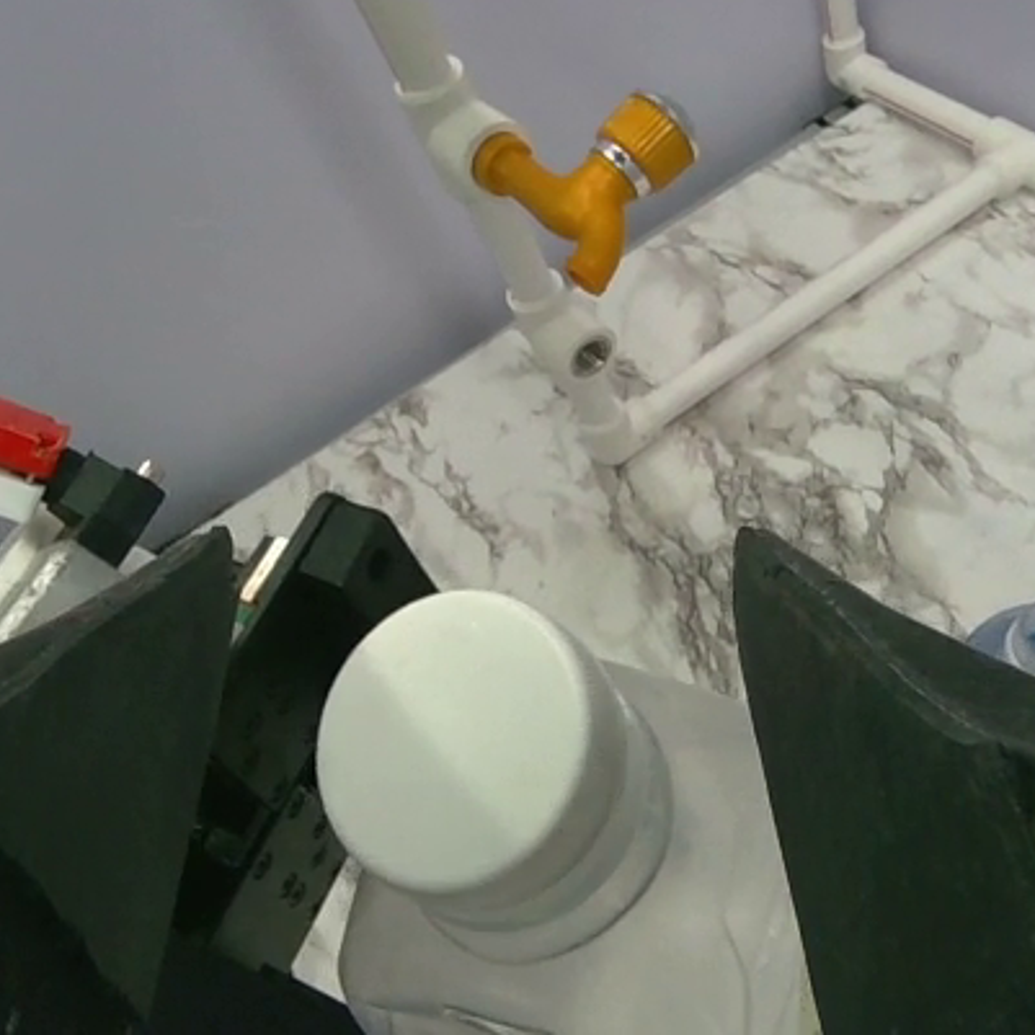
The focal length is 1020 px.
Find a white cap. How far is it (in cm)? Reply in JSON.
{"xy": [473, 726], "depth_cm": 14.0}
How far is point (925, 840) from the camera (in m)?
0.08
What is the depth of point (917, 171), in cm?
77.4
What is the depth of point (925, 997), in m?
0.08
